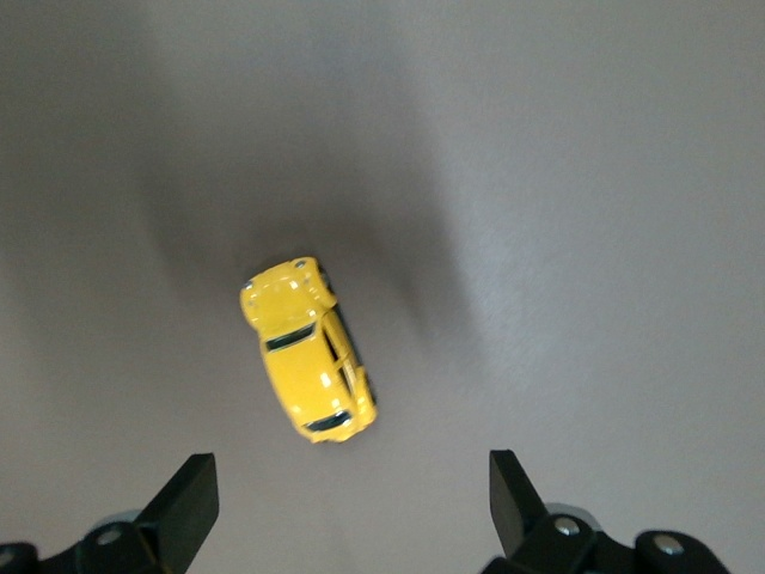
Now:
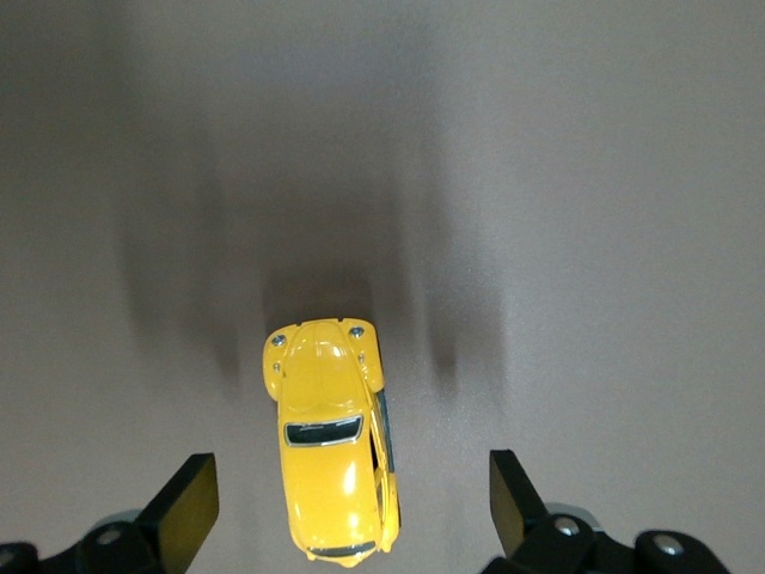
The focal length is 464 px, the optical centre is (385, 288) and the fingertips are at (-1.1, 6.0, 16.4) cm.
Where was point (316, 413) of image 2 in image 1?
[283, 328]
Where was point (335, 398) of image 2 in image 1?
[294, 314]
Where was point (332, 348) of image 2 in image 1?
[287, 281]
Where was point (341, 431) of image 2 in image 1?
[302, 334]
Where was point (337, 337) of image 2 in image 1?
[288, 272]
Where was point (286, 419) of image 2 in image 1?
[264, 338]
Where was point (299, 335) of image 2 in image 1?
[263, 278]
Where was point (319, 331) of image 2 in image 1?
[276, 272]
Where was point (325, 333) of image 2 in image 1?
[280, 271]
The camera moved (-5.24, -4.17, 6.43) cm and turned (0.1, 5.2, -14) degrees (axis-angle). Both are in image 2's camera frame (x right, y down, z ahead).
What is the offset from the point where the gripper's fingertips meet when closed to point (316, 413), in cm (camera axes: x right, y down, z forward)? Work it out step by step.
In image 1: (283, 328)
Lens distortion: small
Without the rotation = (283, 328) rotated by (-0.1, -5.2, 14) degrees = (231, 298)
Shift in y = 298 - 413 = -115 px
Pixels from centre = 298 - 288 = 10 px
Depth = (focal length × move down - pixels from centre × move ahead) / shift = (464 × (-4.17) - 10 × 6.43) / (-115) = (-1934.88 - 64.3) / (-115) = -1999.18 / (-115) = 17.4 cm
Right of the camera = (x - centre x) × depth / focal length = (316 - 385) × 17.4 / 464 = -2.6 cm
Down from the camera = (y - centre y) × depth / focal length = (413 - 288) × 17.4 / 464 = 4.7 cm
From the fingertips = (right, down, depth) - fingertips = (-2.6, 4.7, 17.4) - (-1.1, 6.0, 16.4) = (-1.5, -1.3, 1.0) cm
Would closing now pinch that exact spot? maybe
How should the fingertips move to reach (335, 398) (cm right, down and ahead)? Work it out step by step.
In image 1: (294, 314)
Lens distortion: small
Without the rotation = (294, 314) rotated by (-0.1, -5.2, 14) degrees = (246, 287)
Shift in y = 287 - 398 = -111 px
Pixels from centre = 287 - 288 = -1 px
Depth = (focal length × move down - pixels from centre × move ahead) / shift = (464 × (-4.17) - (-1) × 6.43) / (-111) = (-1934.88 - (-6.43)) / (-111) = -1928.45 / (-111) = 17.4 cm
Right of the camera = (x - centre x) × depth / focal length = (335 - 385) × 17.4 / 464 = -1.9 cm
Down from the camera = (y - centre y) × depth / focal length = (398 - 288) × 17.4 / 464 = 4.1 cm
From the fingertips = (right, down, depth) - fingertips = (-1.9, 4.1, 17.4) - (-1.1, 6.0, 16.4) = (-0.8, -1.9, 1.0) cm
Would closing now pinch that exact spot? maybe
